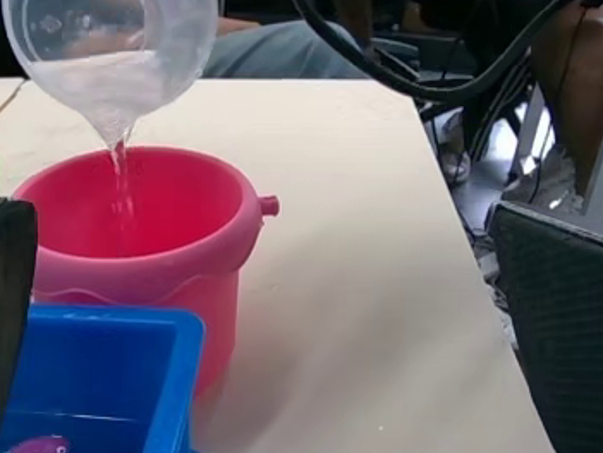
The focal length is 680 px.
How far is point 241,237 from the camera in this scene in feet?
0.90

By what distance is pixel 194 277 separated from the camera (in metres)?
0.26

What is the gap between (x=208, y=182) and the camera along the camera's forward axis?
322mm

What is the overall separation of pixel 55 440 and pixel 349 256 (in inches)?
8.37

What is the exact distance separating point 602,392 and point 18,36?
27.9cm

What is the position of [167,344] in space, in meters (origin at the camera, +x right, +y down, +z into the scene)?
(-0.049, 0.043, 0.240)

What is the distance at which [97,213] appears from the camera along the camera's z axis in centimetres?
33.1

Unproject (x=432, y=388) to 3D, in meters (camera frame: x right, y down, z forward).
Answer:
(0.061, 0.077, 0.325)

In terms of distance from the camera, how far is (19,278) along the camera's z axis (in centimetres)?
8.4

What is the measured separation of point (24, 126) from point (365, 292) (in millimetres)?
366

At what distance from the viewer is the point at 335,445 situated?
0.29 m

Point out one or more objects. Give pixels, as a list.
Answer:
- cup [110,12]

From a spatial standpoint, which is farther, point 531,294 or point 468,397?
point 468,397

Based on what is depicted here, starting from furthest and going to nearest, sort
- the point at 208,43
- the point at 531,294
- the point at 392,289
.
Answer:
the point at 392,289
the point at 208,43
the point at 531,294

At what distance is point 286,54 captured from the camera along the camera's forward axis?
3.046 feet

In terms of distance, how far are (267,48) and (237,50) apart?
0.04 metres

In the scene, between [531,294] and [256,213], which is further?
[256,213]

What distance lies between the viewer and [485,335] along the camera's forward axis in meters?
0.36
